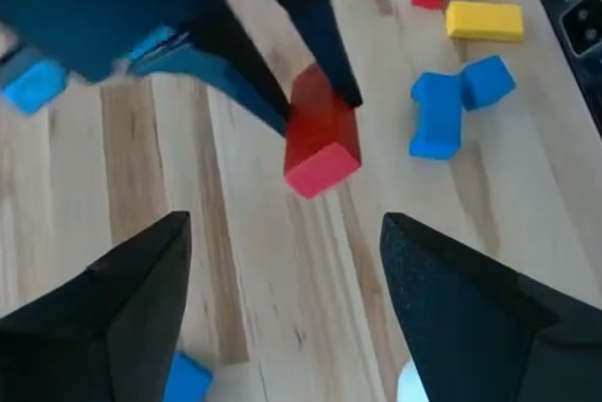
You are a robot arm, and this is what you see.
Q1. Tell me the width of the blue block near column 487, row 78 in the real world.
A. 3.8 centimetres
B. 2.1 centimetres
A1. A

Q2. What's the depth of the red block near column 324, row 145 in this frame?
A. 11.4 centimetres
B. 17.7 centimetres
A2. B

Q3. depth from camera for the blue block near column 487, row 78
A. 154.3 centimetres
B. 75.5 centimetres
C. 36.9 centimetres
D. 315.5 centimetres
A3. C

